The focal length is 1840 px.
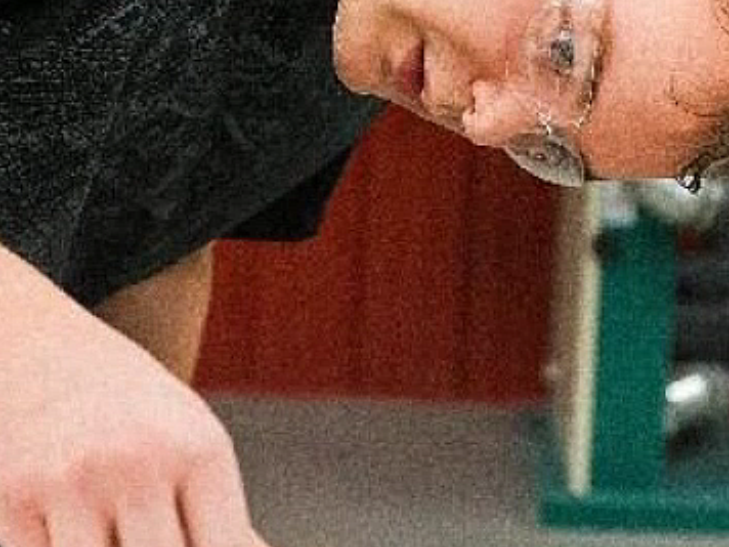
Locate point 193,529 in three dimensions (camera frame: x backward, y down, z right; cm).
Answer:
(-82, 11, -8)

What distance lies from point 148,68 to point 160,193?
0.17 metres

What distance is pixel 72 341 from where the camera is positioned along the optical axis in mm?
807

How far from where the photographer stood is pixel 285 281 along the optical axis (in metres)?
4.17

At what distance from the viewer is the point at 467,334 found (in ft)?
13.8

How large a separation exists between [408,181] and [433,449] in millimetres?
628

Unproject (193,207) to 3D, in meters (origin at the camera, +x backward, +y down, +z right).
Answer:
(-1.31, -0.05, -0.12)

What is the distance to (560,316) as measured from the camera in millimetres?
3843

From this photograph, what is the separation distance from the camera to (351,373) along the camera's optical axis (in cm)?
422

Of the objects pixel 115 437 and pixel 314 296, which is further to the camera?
pixel 314 296

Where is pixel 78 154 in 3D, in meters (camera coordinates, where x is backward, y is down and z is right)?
(-1.14, -0.07, -0.18)

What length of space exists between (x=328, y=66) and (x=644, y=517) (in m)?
2.36

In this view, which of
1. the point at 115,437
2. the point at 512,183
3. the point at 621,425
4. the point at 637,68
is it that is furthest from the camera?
the point at 512,183

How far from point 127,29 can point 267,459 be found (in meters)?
2.74

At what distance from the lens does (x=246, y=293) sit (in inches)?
164

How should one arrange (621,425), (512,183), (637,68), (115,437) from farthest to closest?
(512,183) → (621,425) → (637,68) → (115,437)

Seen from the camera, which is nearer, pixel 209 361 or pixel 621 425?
pixel 621 425

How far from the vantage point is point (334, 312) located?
13.7 ft

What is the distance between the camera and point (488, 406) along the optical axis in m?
4.21

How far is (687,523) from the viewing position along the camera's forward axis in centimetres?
344

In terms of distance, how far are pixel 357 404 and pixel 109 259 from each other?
2.89 metres

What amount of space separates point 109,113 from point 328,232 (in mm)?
3032

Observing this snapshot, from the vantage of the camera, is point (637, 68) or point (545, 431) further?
point (545, 431)
